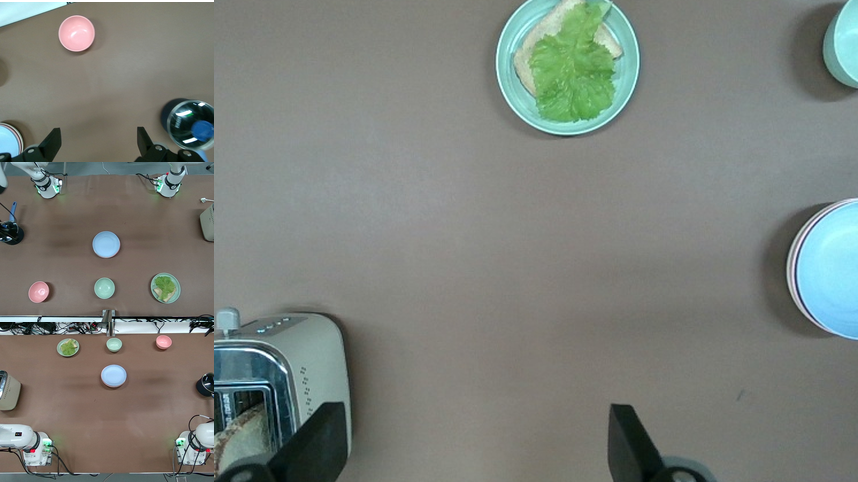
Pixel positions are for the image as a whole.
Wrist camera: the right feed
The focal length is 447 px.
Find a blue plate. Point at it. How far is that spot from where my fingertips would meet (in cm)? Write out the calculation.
Where the fingertips would meet: at (476, 431), depth: about 16.4 cm
Blue plate: at (841, 272), depth: about 64.1 cm
Forward = object depth - fingertip depth = 64.1 - 16.4 = 47.7 cm
Right of the fingertips: about 49.9 cm
Down from the fingertips: about -5.0 cm
Total distance = sqrt(forward^2 + right^2 + down^2) = sqrt(47.7^2 + 49.9^2 + (-5.0)^2) = 69.2 cm
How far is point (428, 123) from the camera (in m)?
0.65
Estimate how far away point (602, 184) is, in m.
0.65
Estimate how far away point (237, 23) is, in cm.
63.3
